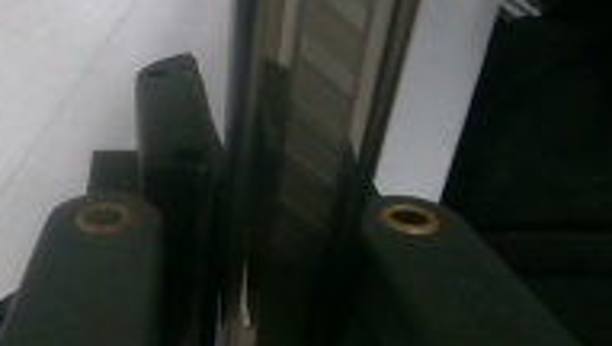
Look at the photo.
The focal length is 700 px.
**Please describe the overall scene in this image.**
The photo is a dim, somewhat blurred close-up dominated by two dark, rounded gripper fingers reaching in from the bottom. A tall, narrow upright object with a dark, glossy-looking surface stands between them. A pale surface is visible on the left, and a very dark area fills the right side.

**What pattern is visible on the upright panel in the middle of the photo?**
Slanted bands of alternating grey-brown shades.

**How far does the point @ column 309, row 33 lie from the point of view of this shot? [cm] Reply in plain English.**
The camera sees the point @ column 309, row 33 at a depth of 6.4cm.

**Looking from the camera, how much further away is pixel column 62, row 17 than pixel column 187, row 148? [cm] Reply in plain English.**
The depth gap between pixel column 187, row 148 and the farther pixel column 62, row 17 is 8.7cm.

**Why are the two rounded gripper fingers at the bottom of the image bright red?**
They are not red; they are dark, nearly black.

